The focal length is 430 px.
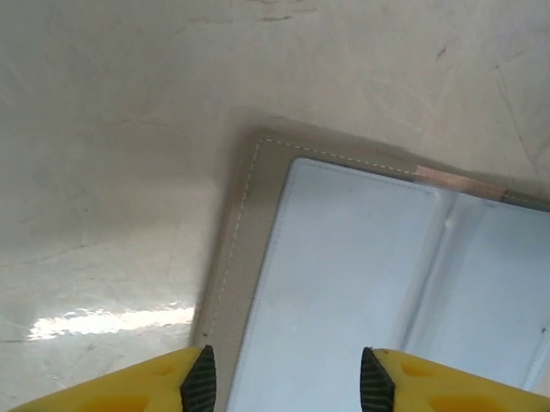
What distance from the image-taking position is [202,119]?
0.120 m

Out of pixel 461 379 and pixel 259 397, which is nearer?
pixel 461 379

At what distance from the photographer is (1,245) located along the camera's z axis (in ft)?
0.373

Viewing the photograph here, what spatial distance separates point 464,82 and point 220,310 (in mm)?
110

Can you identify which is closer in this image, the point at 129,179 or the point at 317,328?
the point at 129,179

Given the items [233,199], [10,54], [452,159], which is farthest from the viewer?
[452,159]

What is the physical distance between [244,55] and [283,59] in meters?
0.011

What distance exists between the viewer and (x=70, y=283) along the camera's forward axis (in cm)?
12.2

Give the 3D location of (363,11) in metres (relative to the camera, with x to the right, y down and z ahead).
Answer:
(0.026, -0.057, 0.125)

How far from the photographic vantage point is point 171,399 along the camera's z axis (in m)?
0.066

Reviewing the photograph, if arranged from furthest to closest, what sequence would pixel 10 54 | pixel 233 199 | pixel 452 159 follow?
pixel 452 159, pixel 233 199, pixel 10 54

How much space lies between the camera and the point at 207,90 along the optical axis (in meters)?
0.118

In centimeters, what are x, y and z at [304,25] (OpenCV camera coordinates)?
(0.9, -5.1, 12.1)

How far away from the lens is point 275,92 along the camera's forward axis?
4.89 inches

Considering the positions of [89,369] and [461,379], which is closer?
[461,379]

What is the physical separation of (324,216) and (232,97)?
0.045 meters

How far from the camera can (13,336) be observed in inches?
4.77

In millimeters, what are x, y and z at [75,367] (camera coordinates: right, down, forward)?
(-60, 49, 129)

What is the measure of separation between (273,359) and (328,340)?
0.020 metres

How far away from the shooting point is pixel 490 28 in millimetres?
139

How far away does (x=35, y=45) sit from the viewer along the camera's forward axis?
0.104m

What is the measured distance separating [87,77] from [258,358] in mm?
96

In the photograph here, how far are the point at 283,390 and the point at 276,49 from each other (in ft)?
0.357
